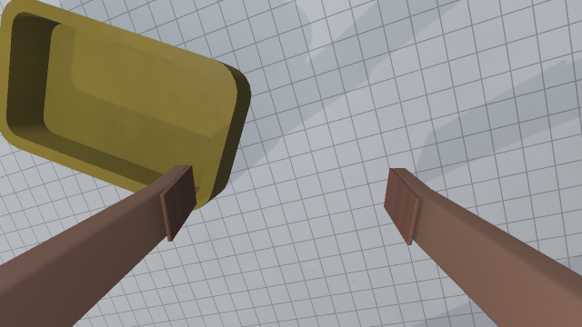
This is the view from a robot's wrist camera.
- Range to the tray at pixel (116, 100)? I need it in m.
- 0.159 m
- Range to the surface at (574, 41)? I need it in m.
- 0.123 m
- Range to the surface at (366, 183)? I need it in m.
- 0.150 m
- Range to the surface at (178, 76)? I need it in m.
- 0.150 m
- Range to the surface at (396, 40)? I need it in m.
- 0.134 m
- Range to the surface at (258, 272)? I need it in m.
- 0.171 m
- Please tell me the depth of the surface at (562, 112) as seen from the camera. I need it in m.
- 0.130 m
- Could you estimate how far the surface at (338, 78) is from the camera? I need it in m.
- 0.141 m
